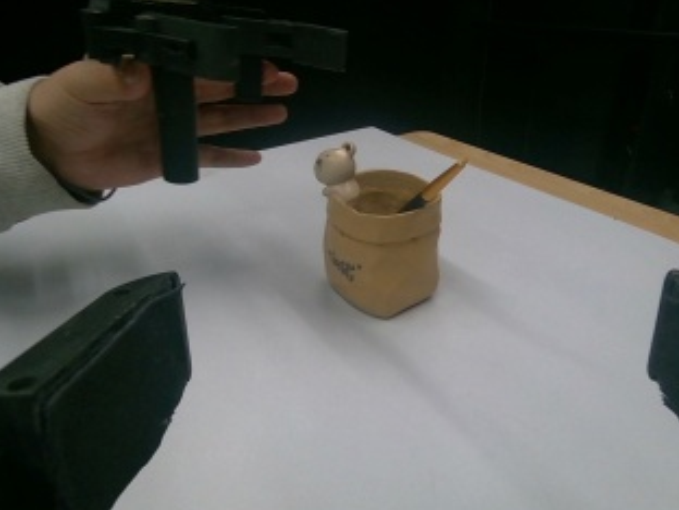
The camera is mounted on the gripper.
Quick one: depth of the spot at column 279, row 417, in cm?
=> Roughly 25.0 centimeters.
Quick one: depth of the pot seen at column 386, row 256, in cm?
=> Roughly 29.0 centimeters.
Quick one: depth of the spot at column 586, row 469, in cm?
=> Roughly 20.9 centimeters.
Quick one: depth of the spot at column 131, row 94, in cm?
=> Roughly 26.8 centimeters.
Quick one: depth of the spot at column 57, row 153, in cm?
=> Roughly 30.6 centimeters.
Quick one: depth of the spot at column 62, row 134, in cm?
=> Roughly 29.4 centimeters.
